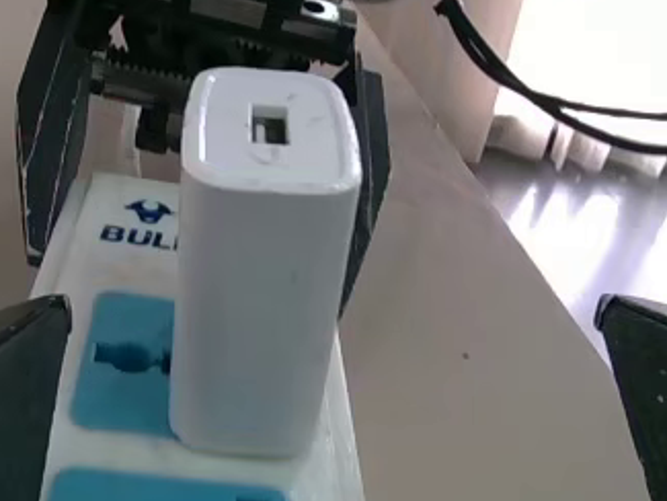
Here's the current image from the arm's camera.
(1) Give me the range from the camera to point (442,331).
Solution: The depth of point (442,331) is 218 mm.
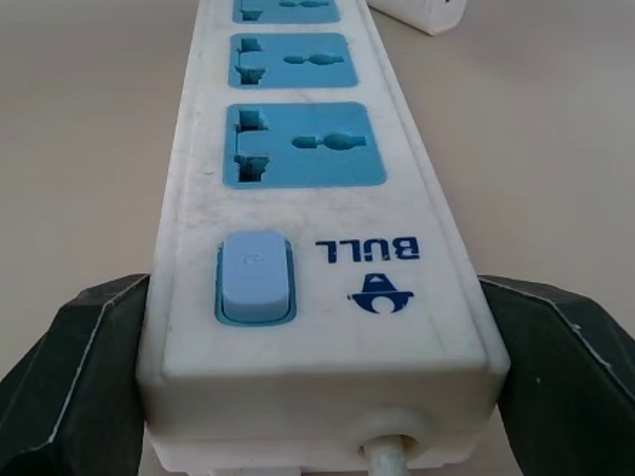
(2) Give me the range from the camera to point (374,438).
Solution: The depth of point (374,438) is 86 mm.
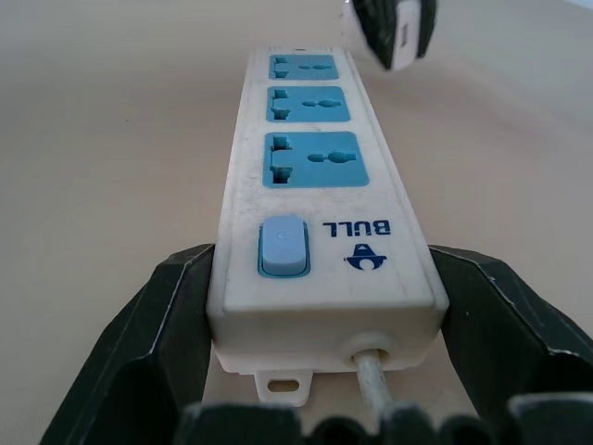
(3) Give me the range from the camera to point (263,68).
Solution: The depth of point (263,68) is 174 mm.
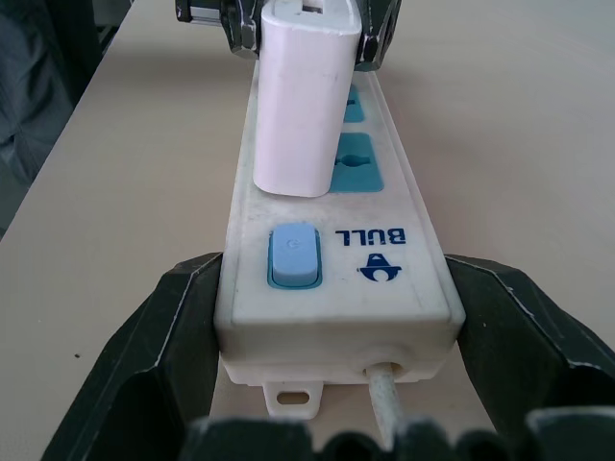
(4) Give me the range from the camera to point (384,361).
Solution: The depth of point (384,361) is 88 mm.
